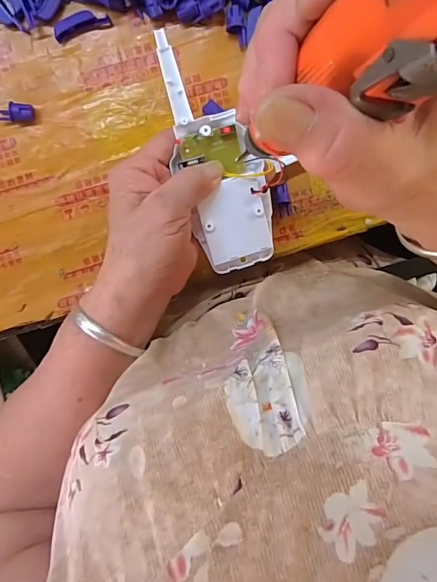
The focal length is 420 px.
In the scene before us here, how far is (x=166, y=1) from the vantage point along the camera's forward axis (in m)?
0.295

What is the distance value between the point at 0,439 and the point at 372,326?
0.844ft

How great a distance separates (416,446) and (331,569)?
61mm

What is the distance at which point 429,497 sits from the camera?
177mm

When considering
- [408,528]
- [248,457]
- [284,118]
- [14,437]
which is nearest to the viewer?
[284,118]

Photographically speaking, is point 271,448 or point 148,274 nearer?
point 271,448

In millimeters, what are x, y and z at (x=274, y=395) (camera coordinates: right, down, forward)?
(30, 55, 228)

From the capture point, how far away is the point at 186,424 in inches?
8.60

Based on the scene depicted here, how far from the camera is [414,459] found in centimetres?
18.6

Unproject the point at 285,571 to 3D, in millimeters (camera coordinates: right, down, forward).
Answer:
(27, 110, 174)

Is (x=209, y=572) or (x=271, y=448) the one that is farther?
(x=271, y=448)

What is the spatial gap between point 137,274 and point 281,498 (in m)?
0.147

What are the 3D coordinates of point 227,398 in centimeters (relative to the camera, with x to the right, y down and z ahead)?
(0.5, 5.7, 22.9)

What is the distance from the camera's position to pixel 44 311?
0.349 m

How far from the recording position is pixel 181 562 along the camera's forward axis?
0.181 meters

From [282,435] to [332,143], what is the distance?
145mm

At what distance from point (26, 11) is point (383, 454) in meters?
0.369

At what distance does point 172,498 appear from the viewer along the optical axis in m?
0.197

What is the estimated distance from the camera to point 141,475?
0.210 m

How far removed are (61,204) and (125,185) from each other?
0.095 m

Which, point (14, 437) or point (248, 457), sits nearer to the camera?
point (248, 457)

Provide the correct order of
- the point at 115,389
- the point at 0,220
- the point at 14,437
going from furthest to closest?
the point at 0,220, the point at 14,437, the point at 115,389

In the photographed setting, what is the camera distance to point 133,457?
0.716 feet
